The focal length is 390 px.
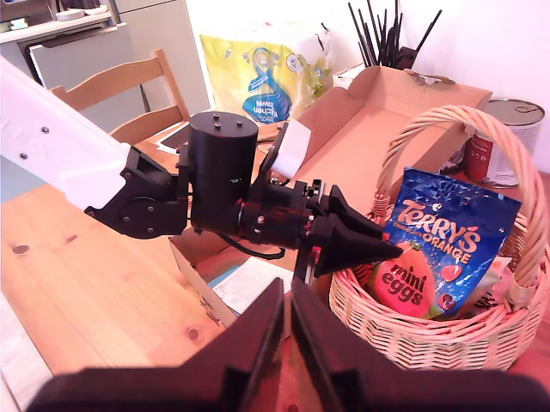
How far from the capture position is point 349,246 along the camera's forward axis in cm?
35.3

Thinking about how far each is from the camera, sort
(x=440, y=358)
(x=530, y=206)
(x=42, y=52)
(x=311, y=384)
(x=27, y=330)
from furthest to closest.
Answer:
(x=42, y=52), (x=27, y=330), (x=440, y=358), (x=530, y=206), (x=311, y=384)

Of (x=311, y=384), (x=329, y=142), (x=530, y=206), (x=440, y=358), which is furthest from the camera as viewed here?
(x=329, y=142)

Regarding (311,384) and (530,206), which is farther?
(530,206)

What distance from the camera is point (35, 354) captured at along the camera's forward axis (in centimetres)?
47.5

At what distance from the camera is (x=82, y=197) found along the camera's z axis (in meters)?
0.328

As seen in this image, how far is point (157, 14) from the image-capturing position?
218.5cm

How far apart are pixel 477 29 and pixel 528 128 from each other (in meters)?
0.184

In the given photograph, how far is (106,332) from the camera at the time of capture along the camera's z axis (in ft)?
1.614

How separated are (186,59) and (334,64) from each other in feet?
5.907

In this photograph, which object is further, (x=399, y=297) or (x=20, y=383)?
(x=20, y=383)

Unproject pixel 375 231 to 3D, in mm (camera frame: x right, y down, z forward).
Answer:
(92, 23, 380)

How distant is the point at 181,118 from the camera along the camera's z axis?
113.0 centimetres

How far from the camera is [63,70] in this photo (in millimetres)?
1902

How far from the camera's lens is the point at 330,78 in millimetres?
868

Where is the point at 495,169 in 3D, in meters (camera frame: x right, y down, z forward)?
(0.342, -0.062, 0.623)

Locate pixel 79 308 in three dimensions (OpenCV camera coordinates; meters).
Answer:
(-0.273, 0.136, 0.531)

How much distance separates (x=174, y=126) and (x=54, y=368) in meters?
0.676

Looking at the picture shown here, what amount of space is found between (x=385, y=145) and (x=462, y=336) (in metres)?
0.339

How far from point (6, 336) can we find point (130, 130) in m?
0.629

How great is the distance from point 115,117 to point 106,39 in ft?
1.274

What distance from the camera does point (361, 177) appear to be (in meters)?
0.562
